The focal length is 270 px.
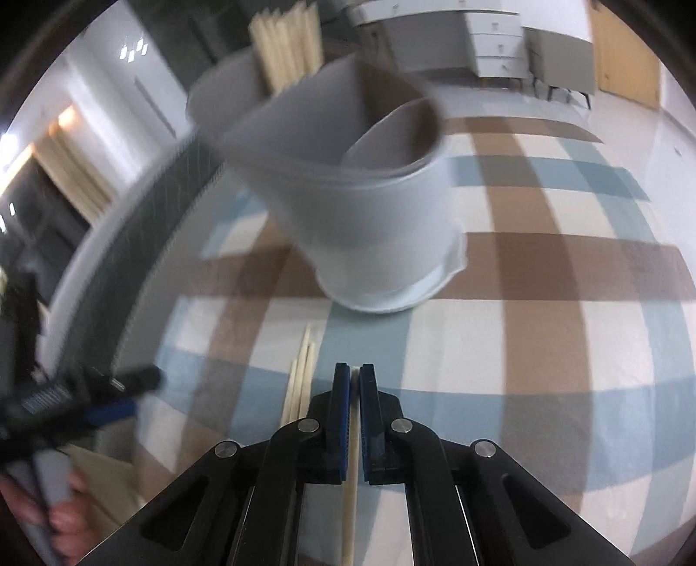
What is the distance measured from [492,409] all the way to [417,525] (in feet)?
0.35

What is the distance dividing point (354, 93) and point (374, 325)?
0.511ft

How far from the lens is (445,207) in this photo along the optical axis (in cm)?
13.0

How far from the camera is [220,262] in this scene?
0.30 meters

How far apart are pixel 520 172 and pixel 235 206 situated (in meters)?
0.39

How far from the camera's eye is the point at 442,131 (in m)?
0.10

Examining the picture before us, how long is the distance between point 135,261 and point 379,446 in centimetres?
78.4

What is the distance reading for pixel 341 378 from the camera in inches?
4.32

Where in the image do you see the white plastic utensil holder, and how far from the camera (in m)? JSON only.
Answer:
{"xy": [370, 227], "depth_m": 0.113}

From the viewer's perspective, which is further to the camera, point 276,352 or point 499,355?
point 276,352

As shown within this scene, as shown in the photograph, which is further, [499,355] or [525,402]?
[499,355]

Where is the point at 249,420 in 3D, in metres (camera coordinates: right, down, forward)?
(-0.079, 0.089, 0.178)

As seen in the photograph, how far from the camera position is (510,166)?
0.23 meters

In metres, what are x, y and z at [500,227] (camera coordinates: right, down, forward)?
(0.120, -0.061, 0.191)

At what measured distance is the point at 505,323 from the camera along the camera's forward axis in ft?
0.51

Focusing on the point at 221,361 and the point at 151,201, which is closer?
the point at 221,361

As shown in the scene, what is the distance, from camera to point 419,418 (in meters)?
0.14

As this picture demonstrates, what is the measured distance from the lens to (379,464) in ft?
0.22
